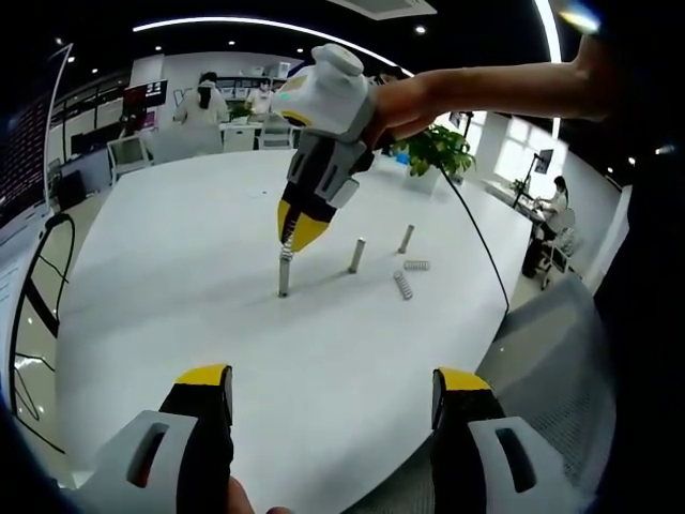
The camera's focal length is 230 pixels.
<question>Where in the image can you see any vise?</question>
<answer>No vise visible</answer>
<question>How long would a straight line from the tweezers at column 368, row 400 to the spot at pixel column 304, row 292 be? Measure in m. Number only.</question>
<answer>Tweezers not visible</answer>
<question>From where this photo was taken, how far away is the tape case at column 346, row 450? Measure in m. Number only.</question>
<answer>Not in the image</answer>
